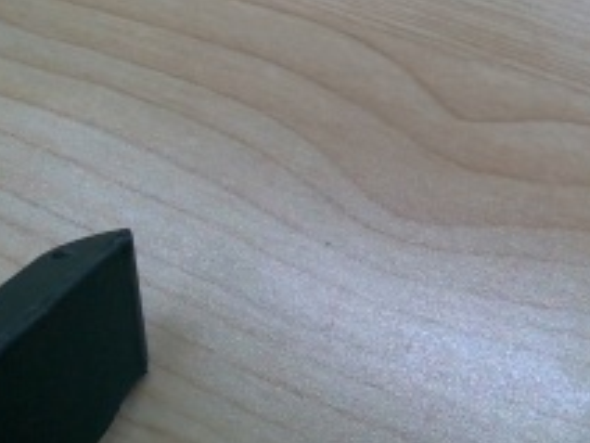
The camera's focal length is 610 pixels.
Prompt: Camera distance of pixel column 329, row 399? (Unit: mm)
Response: 97

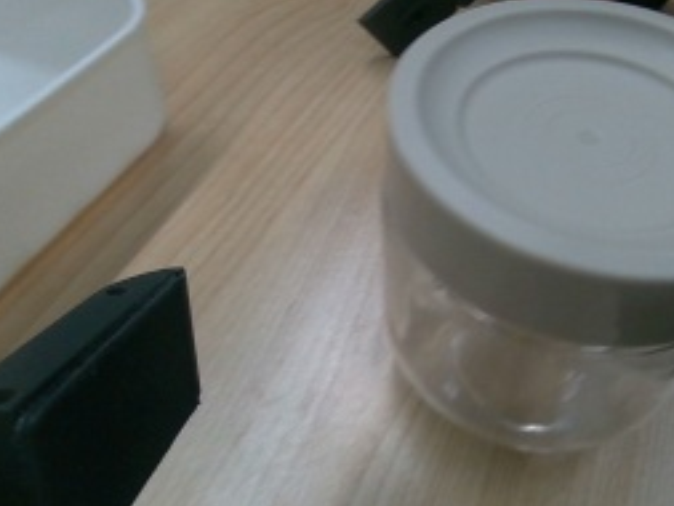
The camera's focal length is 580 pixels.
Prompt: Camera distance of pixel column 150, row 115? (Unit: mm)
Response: 215

